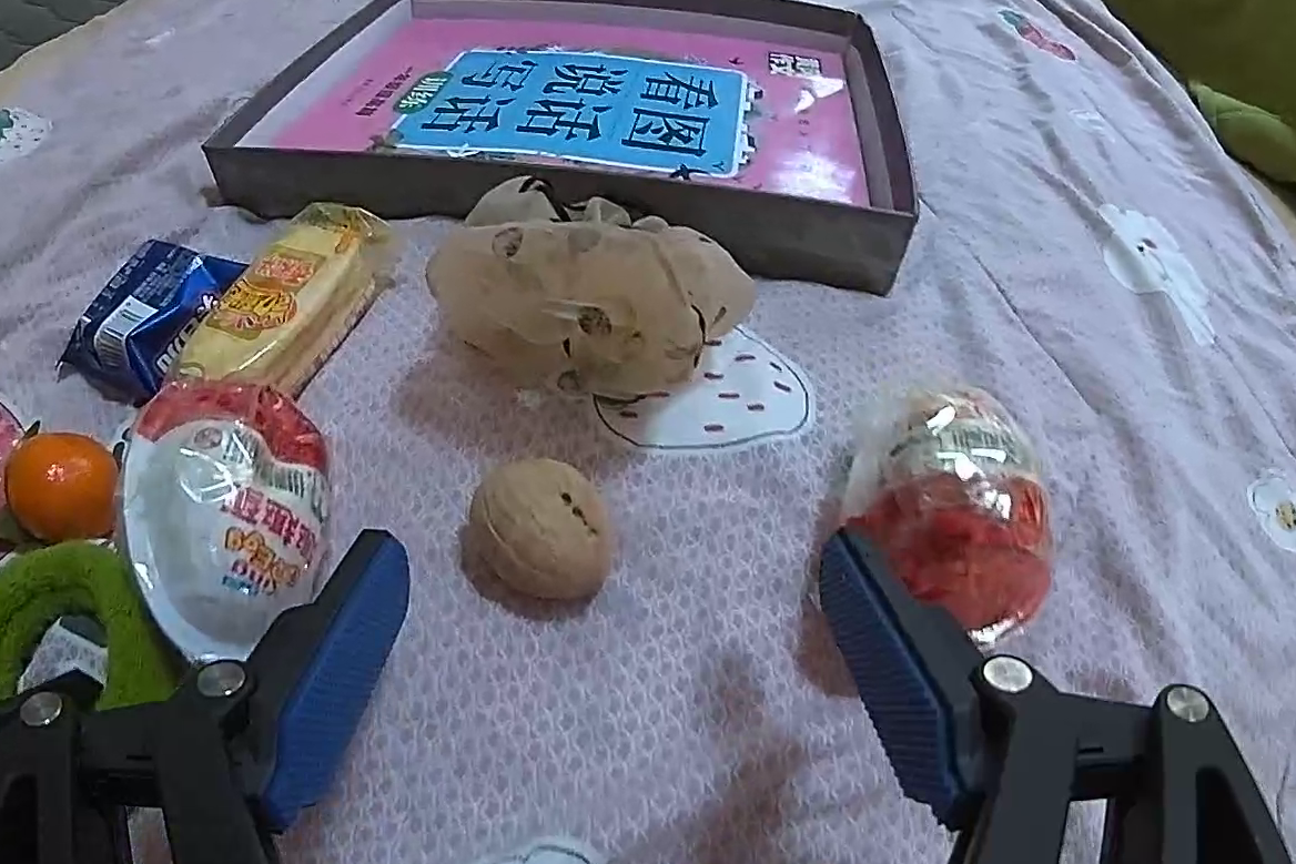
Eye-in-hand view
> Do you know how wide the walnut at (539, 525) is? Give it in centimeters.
3.5 cm
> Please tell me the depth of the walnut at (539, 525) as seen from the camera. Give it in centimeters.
14.4 cm
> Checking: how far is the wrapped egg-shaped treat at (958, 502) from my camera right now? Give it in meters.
0.129 m
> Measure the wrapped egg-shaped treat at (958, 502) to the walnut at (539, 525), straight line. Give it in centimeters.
9.0 cm
